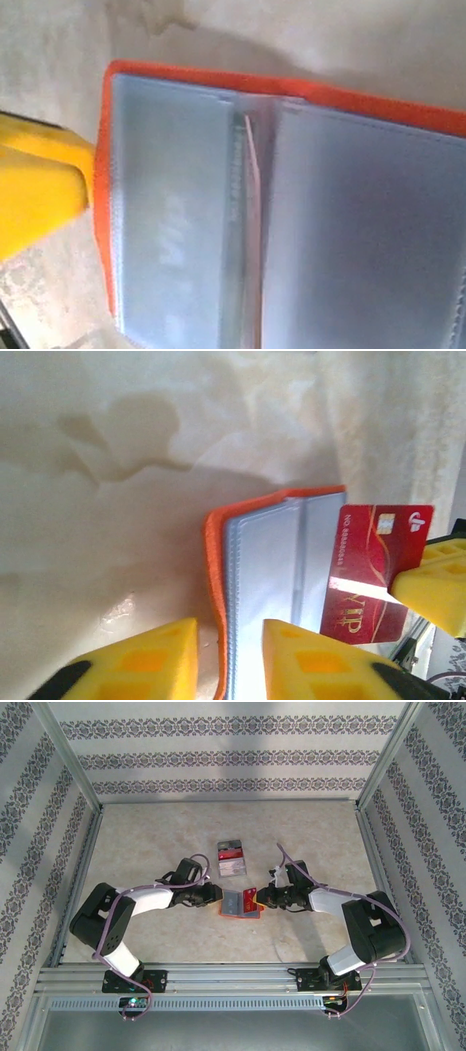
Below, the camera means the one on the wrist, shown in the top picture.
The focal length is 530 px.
Find the distance between the card at 254,249 and the camera. Round it. Answer in a sentence. The z-distance from the camera to the card at 254,249 is 0.14 metres.
distance from camera to the surface at 324,208? Round it. Answer in a sentence. Along the camera's viewing axis, the surface at 324,208 is 0.12 metres out.
Depth of the surface at 192,116 from the viewer? Round it. Answer in a sentence. From the viewpoint of this photo, the surface at 192,116 is 0.15 metres away.
Which one is more in the foreground, the surface at 239,75 or the surface at 391,88? Answer in a sentence. Of the two, the surface at 239,75 and the surface at 391,88, the one nearest the camera is the surface at 391,88.
I'd like to know the distance between the surface at 257,274 and the surface at 324,208. Round it. Answer in a sentence. The distance of the surface at 257,274 from the surface at 324,208 is about 0.03 metres.
Distance of the surface at 257,274 from the lens? Round it. Answer in a sentence. The surface at 257,274 is at a depth of 0.14 metres.
What's the as-the-crow-flies distance from the surface at 391,88 to the card at 254,249? Round it. Answer in a sentence. The real-world distance between the surface at 391,88 and the card at 254,249 is approximately 0.05 metres.
